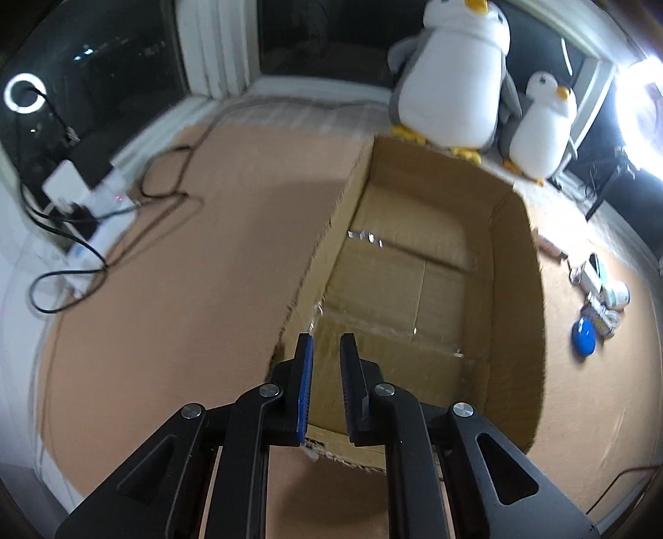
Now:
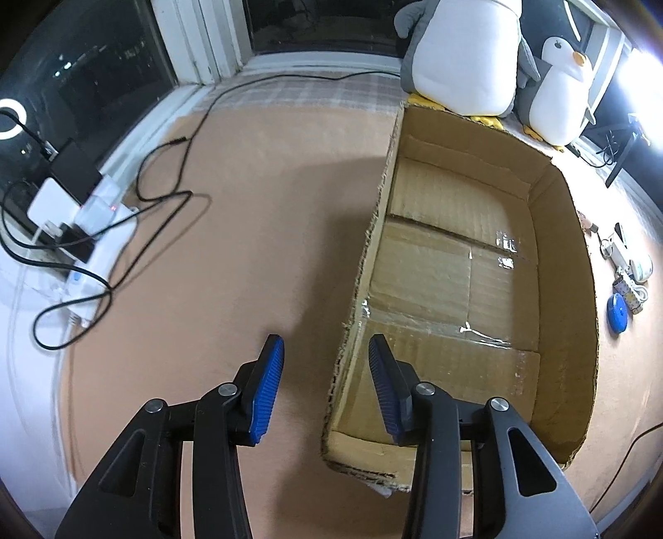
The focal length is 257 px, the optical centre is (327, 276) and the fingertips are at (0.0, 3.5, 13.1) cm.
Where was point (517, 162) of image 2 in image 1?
[479, 190]
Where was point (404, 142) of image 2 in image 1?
[373, 168]
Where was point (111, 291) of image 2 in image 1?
[107, 269]
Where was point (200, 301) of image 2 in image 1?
[184, 289]
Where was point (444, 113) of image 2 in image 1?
[412, 143]
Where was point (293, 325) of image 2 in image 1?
[261, 319]
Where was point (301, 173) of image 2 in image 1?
[284, 189]
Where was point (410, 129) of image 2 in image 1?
[379, 157]
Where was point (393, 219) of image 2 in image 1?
[353, 234]
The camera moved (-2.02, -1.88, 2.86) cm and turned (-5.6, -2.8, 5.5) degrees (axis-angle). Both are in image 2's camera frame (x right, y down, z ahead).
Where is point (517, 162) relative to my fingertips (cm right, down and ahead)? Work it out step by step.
Same point in image 1: (479, 190)
Lens distortion: too large to triangulate
Depth ~ 18.6 cm
Right of the camera ~ 19.1 cm
Down from the camera ~ -11.4 cm
From the fingertips = (right, down, depth) - fingertips = (19.1, -11.4, 18.6) - (0.0, 3.5, 13.1) = (19.1, -14.9, 5.5) cm
Is that point where the fingertips would close? no
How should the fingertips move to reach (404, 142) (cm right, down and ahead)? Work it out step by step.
Same point in image 1: (373, 168)
Lens distortion: too large to triangulate
Depth ~ 20.1 cm
Right of the camera ~ 6.9 cm
Down from the camera ~ -12.1 cm
From the fingertips = (right, down, depth) - fingertips = (6.9, -12.1, 20.1) - (0.0, 3.5, 13.1) = (6.9, -15.6, 7.0) cm
Is that point where the fingertips would close? no
